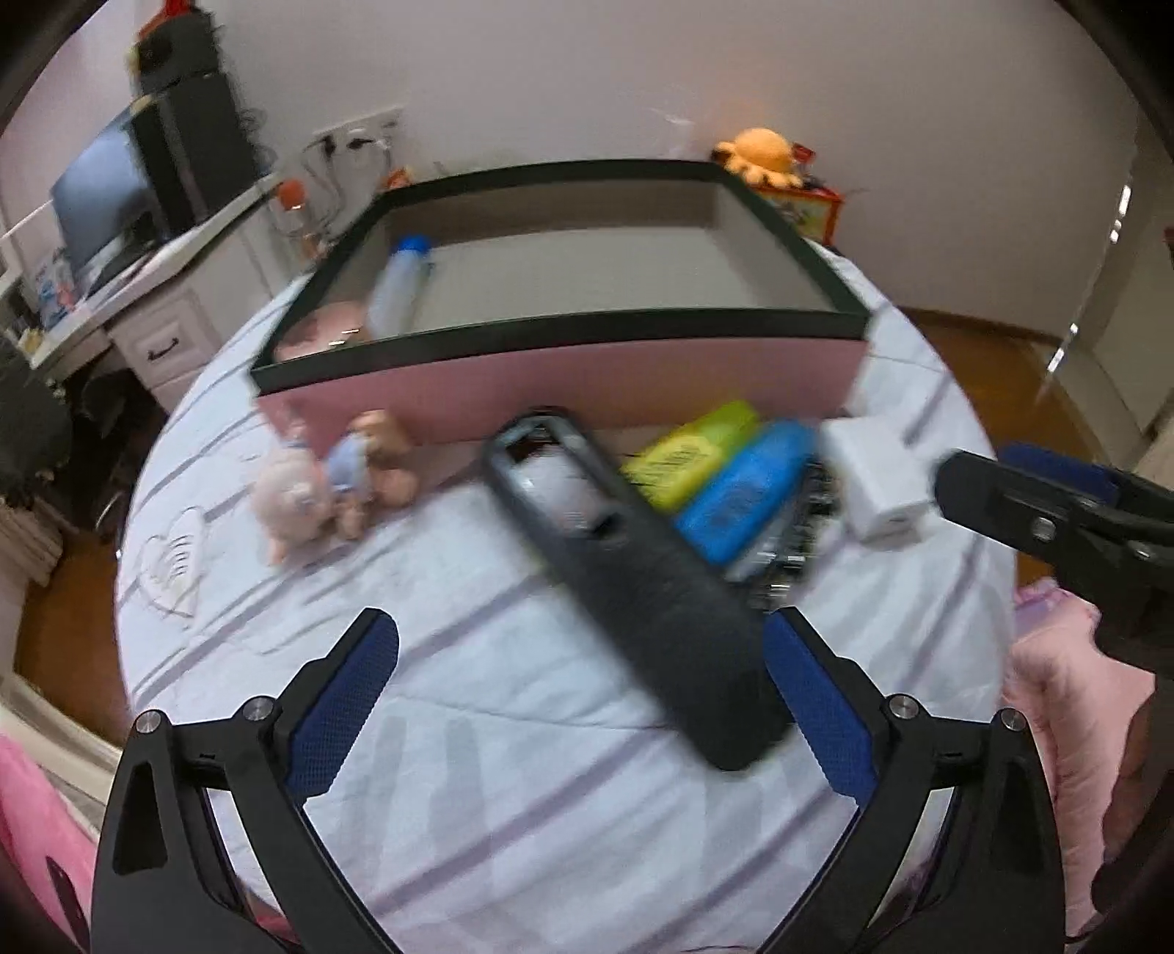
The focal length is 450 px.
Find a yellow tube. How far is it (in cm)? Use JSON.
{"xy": [694, 452], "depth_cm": 17.1}
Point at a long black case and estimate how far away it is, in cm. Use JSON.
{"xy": [639, 602], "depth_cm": 12.9}
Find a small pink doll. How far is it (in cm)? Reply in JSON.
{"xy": [331, 485], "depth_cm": 16.7}
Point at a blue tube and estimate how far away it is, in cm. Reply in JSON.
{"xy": [742, 500], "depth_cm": 15.7}
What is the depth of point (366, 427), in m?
0.156
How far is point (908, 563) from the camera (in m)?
0.147
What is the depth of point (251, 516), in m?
0.177
